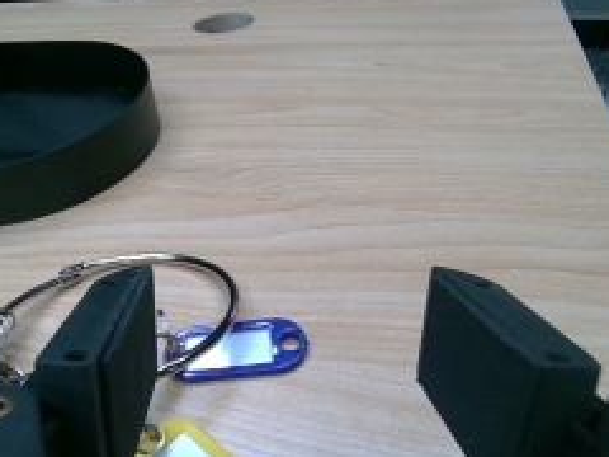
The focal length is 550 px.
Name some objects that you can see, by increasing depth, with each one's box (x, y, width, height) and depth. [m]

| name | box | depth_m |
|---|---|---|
| blue key tag | [175, 317, 132, 64] | 0.181 |
| metal key ring | [58, 251, 181, 125] | 0.219 |

